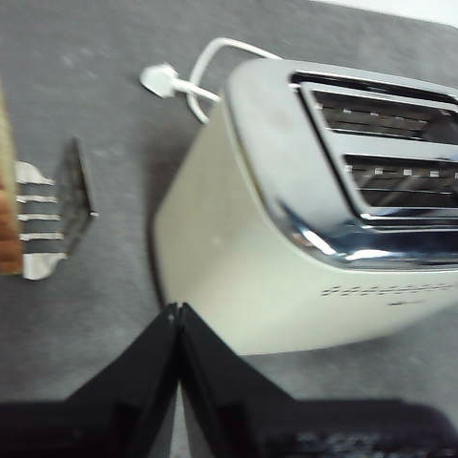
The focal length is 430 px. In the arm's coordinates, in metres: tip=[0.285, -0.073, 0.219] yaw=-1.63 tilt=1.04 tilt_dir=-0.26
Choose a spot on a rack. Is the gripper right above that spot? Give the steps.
Rack: at (56, 215)
Where the gripper would land: (83, 448)
Offset right in the picture ≈ -0.048 m
Offset up in the picture ≈ 0.178 m
Picture right, in the arm's axes = (cos(yaw), sin(yaw)) = (cos(-1.63), sin(-1.63)) = (-0.059, -0.998)
Picture up, in the arm's axes = (-sin(yaw), cos(yaw)) = (0.998, -0.059)
Move = offset right × picture right + offset up × picture up = -0.048 × (-0.059, -0.998) + 0.178 × (0.998, -0.059) = (0.180, 0.037) m
Target = tip + move = (0.285, -0.073) + (0.180, 0.037) = (0.465, -0.036) m
Distance to move = √(0.180² + 0.037²) = 0.184 m
Lined up (within 0.02 m)? 0.184 ≥ 0.02, so no
